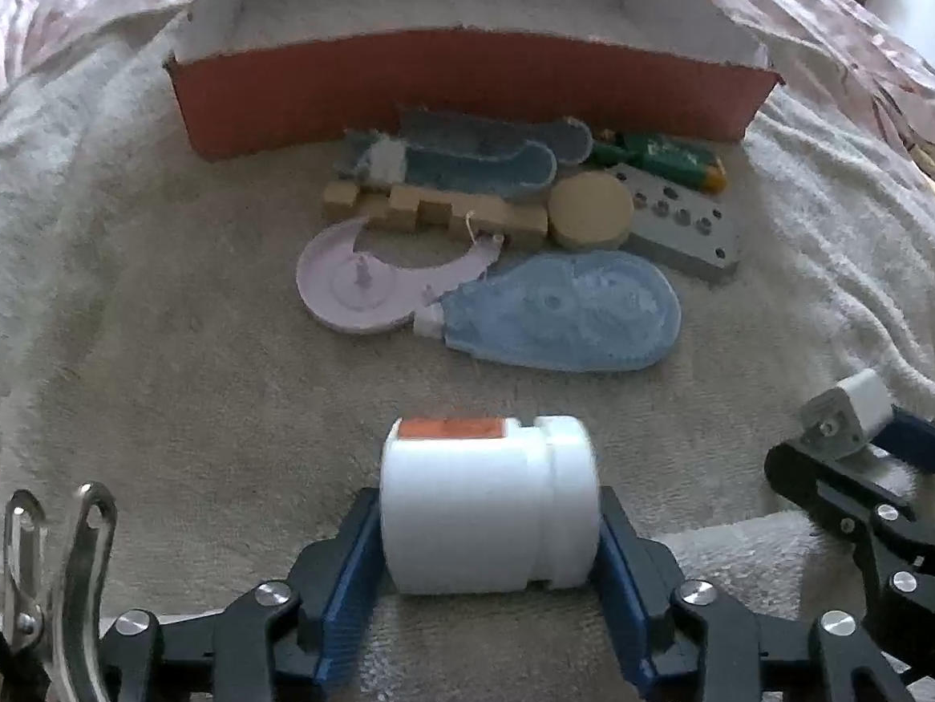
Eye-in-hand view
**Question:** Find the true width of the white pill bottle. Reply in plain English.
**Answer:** Probably around 4.4 cm.

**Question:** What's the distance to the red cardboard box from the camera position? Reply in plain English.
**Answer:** 17.1 cm or so.

